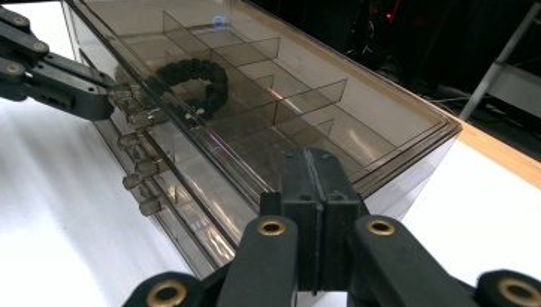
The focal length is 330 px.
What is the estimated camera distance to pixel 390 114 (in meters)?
0.20

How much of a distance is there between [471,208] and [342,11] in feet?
4.49

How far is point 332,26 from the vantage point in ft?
4.96

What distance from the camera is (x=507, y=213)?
27.7 centimetres

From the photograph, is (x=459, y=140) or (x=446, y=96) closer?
(x=459, y=140)

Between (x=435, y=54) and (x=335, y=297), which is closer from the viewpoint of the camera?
(x=335, y=297)

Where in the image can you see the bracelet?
(193, 84)

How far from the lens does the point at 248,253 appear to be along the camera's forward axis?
0.06 m

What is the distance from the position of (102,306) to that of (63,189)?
0.308 feet

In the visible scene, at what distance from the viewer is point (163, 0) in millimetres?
260

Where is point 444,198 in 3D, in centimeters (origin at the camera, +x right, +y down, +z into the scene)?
(15.2, 3.9, 27.9)

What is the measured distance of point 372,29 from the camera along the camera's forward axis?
6.285ft

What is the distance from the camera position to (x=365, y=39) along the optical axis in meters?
1.94

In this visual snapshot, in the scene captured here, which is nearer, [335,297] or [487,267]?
[335,297]

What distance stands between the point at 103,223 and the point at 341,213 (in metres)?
0.19

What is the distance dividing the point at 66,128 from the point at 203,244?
7.27 inches

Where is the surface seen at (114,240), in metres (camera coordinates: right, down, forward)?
(-0.097, 0.054, 0.204)

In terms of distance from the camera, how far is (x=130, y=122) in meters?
0.17
